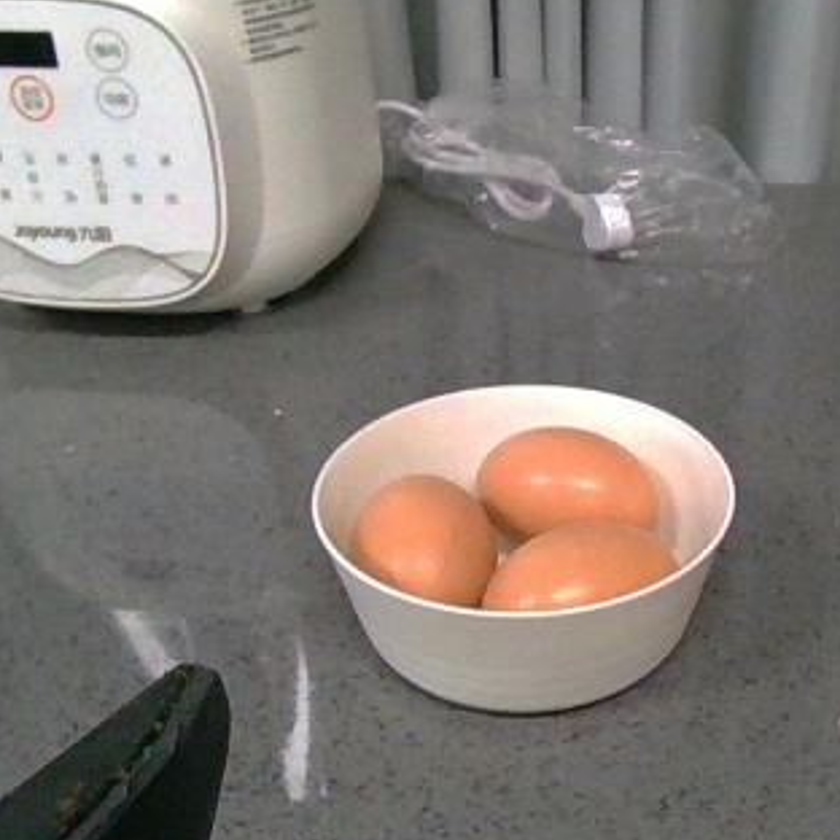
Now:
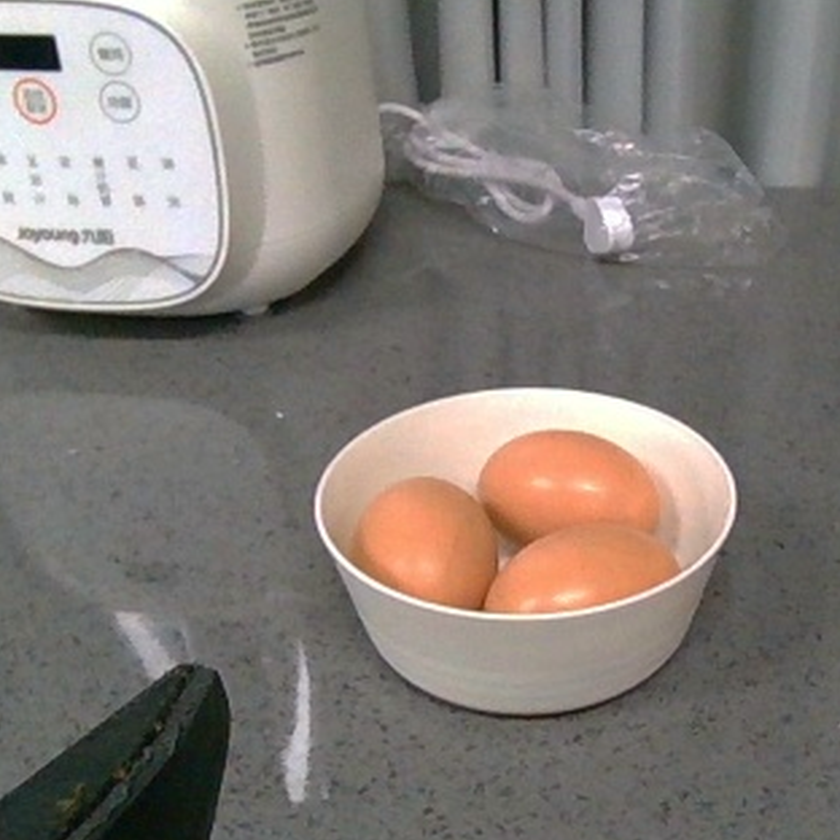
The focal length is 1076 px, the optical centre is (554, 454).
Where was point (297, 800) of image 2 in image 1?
[295, 799]
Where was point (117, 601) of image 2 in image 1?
[114, 599]
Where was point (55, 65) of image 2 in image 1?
[52, 62]
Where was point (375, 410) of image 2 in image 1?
[373, 407]
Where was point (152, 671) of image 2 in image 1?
[149, 669]
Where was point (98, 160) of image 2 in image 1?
[95, 157]
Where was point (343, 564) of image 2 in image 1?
[340, 561]
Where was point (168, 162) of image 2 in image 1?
[165, 159]
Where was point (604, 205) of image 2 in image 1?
[603, 202]
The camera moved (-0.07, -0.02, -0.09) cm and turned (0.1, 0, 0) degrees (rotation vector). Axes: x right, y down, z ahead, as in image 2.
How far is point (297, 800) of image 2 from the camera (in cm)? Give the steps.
In image 1: (295, 799)
Lens distortion: small
Corrected for the turn = (295, 799) rotated by (-0.1, 0, 0) degrees = (295, 801)
Parallax in x = 295 - 297 = -2 px, too small to triangulate
Depth: about 26.9 cm
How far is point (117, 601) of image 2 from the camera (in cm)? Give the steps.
In image 1: (114, 599)
Lens distortion: small
Corrected for the turn = (114, 599) rotated by (-0.1, 0, 0) degrees = (114, 601)
Parallax in x = 114 - 117 = -3 px, too small to triangulate
Depth: about 33.7 cm
